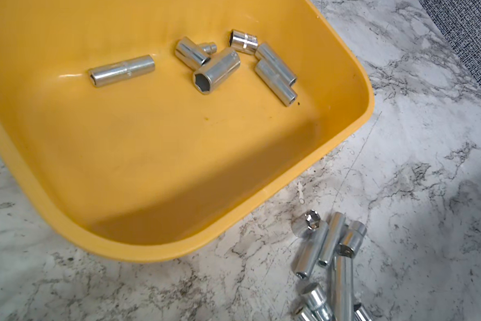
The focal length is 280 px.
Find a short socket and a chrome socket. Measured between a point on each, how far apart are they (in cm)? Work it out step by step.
Short socket: at (314, 295), depth: about 19.0 cm
Chrome socket: at (117, 71), depth: about 19.3 cm
Offset across the image: about 20.0 cm
Depth offset = 19.3 - 19.0 = 0.3 cm
Total distance = sqrt(offset across the image^2 + depth offset^2) = sqrt(20.0^2 + 0.3^2) = 20.0 cm
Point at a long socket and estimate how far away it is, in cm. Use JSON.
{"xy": [305, 319], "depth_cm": 18.0}
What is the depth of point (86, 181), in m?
0.164
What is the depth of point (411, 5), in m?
0.529
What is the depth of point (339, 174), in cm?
25.9
